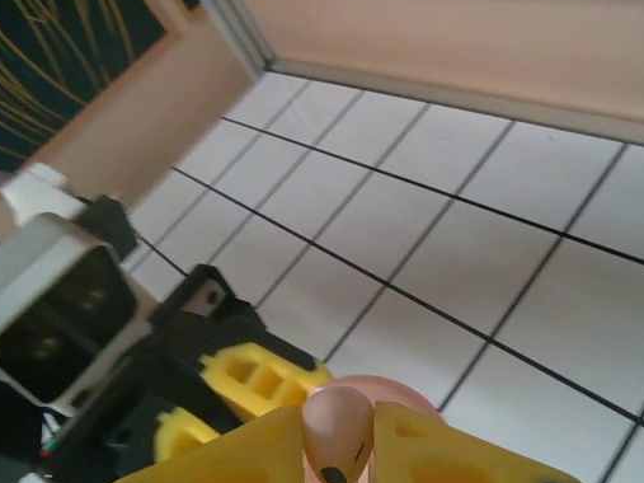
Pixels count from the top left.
Tell me the distance from the viewpoint to point (149, 1). Use meters. No need to be exact.
0.68 m
What depth does the camera see point (437, 310) at (meters)? No need to be exact.
0.39 m
How far off is point (160, 332) from whoever took this picture (meters)? No need to be exact.
0.19 m
How far away from the viewer does point (330, 145) sit (meters)? No need to be exact.
0.57 m
So how much further back is point (165, 374) than point (324, 421), then (meters)? No need to be exact.
0.09 m
Point (412, 106): less than 0.9 m from camera? Return a boolean.
true
